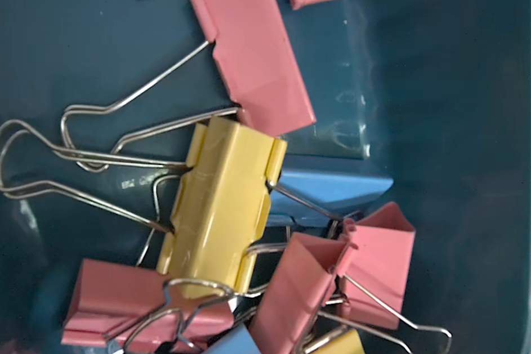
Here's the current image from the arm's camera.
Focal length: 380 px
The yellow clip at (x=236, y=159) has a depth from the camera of 10.9 cm.
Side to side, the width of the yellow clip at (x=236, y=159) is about 3.0 cm.
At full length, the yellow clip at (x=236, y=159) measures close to 4.3 cm.
